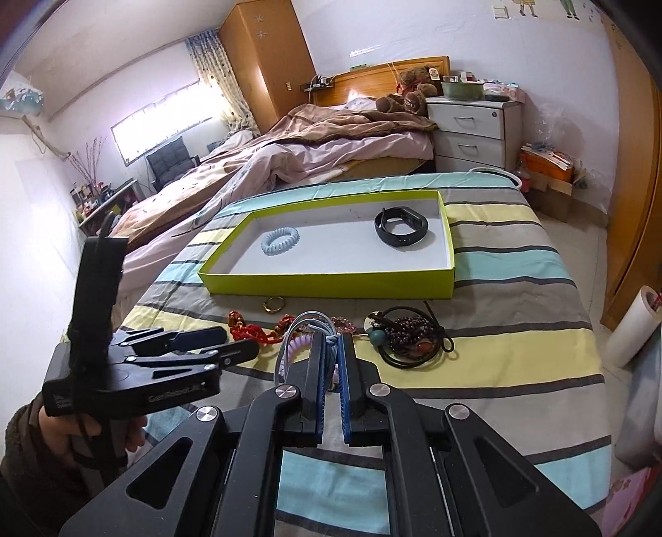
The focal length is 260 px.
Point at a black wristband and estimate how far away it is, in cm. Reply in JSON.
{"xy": [408, 215], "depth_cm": 28.8}
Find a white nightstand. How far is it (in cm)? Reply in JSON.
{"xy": [479, 133], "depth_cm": 85.0}
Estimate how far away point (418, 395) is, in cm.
15.1
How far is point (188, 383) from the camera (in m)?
0.12
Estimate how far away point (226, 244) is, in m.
0.34
